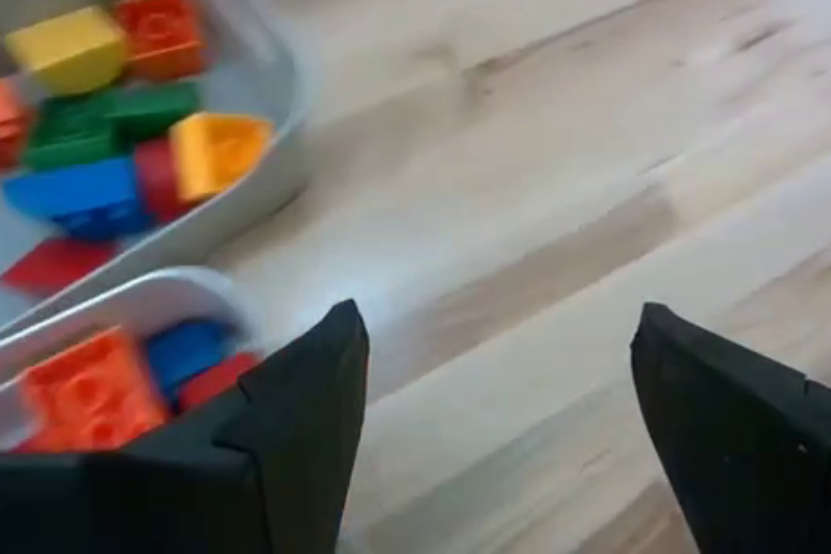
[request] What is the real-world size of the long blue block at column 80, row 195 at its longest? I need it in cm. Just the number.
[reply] 4.2
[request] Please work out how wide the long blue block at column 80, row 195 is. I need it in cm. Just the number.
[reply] 2.9
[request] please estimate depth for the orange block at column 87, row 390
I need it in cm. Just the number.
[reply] 18.9
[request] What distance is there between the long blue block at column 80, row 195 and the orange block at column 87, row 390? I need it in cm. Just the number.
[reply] 8.4
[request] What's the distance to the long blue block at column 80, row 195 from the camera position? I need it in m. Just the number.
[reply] 0.231
